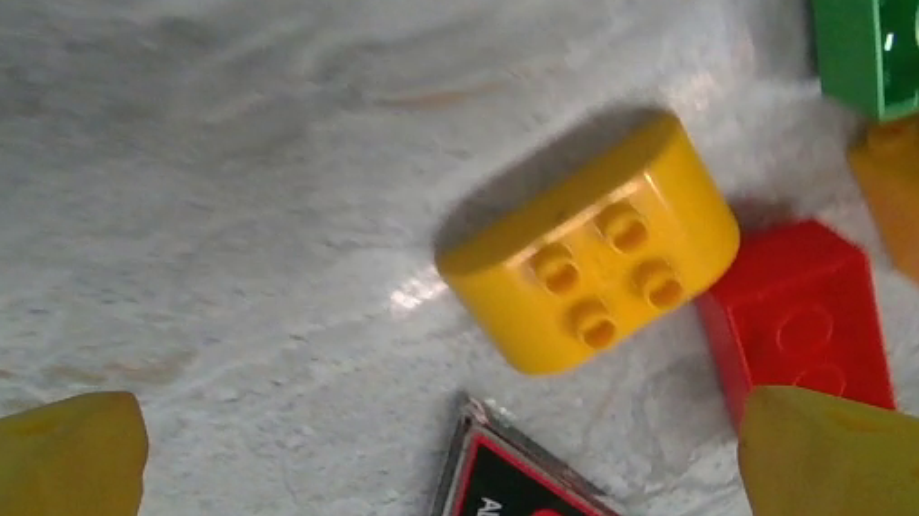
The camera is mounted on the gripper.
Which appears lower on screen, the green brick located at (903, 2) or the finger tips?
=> The finger tips.
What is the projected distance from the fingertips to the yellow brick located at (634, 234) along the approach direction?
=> 55 mm.
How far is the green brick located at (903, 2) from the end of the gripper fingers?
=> 118 mm.
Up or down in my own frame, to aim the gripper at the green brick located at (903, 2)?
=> Up.
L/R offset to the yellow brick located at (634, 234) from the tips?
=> Right by 40 mm.
